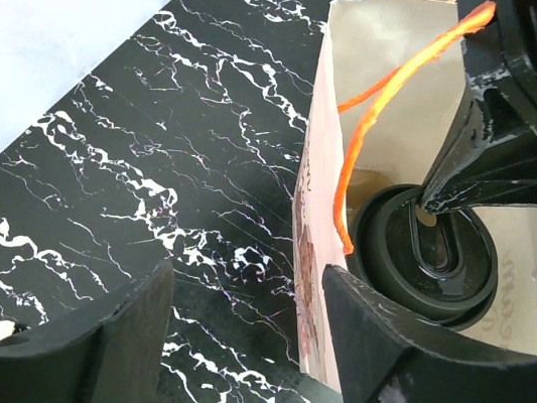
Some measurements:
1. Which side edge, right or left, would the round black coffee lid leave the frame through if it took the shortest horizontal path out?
right
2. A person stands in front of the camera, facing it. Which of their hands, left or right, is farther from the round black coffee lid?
right
